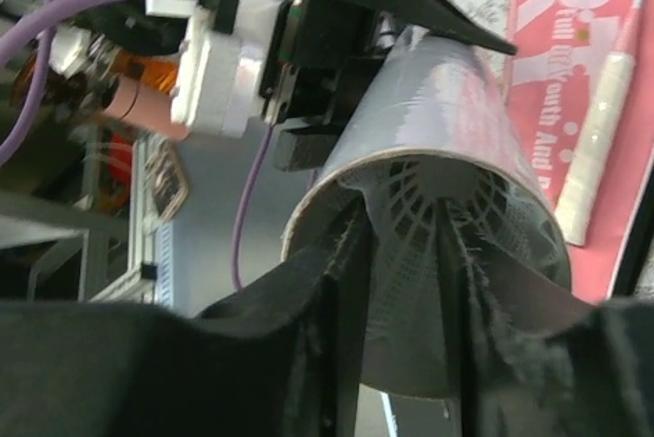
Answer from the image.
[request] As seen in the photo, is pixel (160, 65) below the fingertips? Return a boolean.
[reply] False.
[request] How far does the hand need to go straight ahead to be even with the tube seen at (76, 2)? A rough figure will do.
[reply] Still 10 centimetres.
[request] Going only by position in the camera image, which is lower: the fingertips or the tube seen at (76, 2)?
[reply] The fingertips are lower in the camera image.
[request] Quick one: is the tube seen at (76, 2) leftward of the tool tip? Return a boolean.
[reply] true
